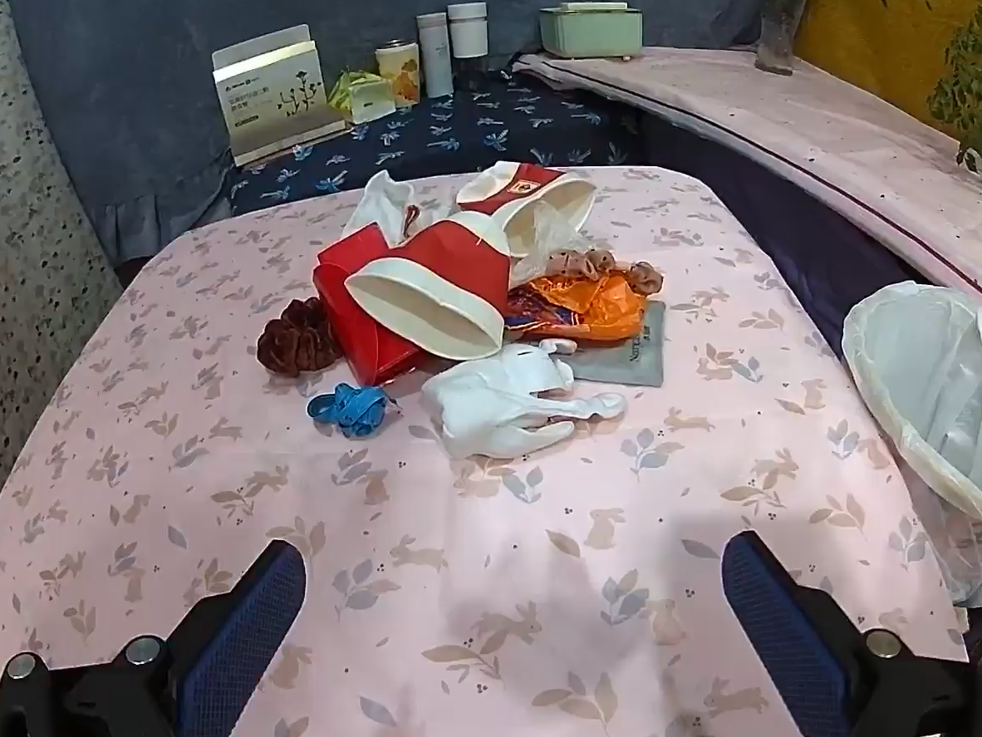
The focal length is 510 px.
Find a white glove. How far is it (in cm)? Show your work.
Pixel: (508, 408)
Edge pixels: (503, 347), (544, 448)
Span in pixels = sqrt((544 - 503)^2 + (448 - 347)^2) = 109 px
Physical span: about 5.9 cm
Depth = focal length * physical span / span in pixels = 510 * 5.9 / 109 = 27.6 cm
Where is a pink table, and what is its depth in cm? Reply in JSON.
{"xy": [474, 646], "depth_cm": 20.3}
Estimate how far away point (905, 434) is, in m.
0.235
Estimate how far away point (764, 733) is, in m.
0.160
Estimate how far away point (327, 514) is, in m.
0.256
